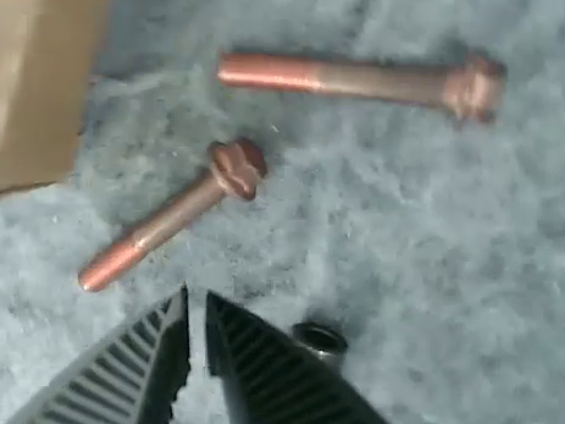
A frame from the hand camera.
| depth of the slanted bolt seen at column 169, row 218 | 15.9 cm |
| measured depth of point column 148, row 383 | 9.5 cm |
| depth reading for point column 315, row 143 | 15.6 cm |
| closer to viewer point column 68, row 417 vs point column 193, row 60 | Point column 68, row 417 |
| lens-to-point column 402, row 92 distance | 14.3 cm |
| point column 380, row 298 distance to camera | 15.9 cm |
